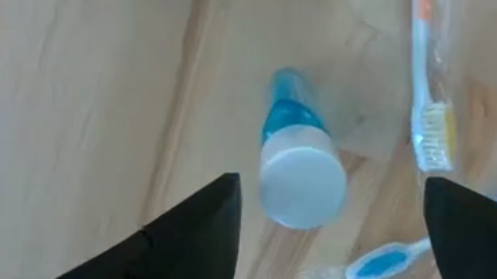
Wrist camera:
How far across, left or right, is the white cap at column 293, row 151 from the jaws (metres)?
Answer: Left 0.010 m.
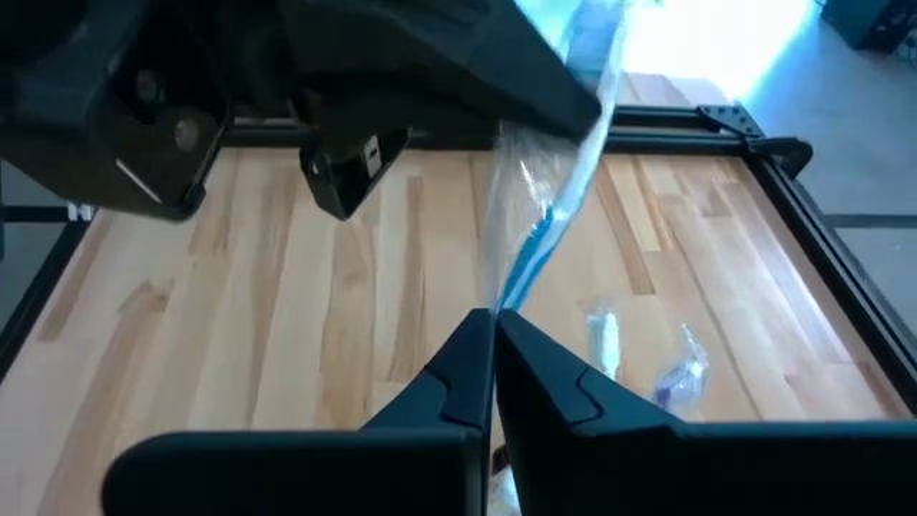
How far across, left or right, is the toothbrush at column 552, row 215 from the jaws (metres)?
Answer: Right 0.015 m.
